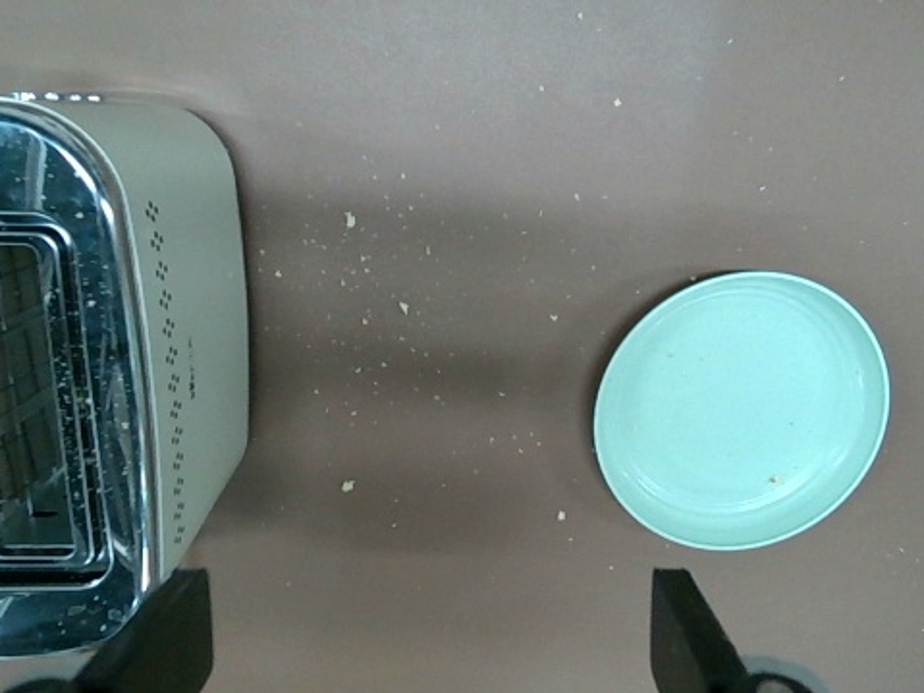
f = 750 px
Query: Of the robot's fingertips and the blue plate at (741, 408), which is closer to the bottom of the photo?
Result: the robot's fingertips
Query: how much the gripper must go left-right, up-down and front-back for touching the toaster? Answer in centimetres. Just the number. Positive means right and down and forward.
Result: -15.8, -5.5, +13.2
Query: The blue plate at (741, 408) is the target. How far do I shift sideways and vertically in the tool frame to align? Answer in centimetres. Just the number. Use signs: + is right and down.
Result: +18.9, +4.1
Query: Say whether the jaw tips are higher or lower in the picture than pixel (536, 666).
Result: higher
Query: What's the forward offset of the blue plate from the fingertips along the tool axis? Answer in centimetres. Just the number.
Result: 34.6
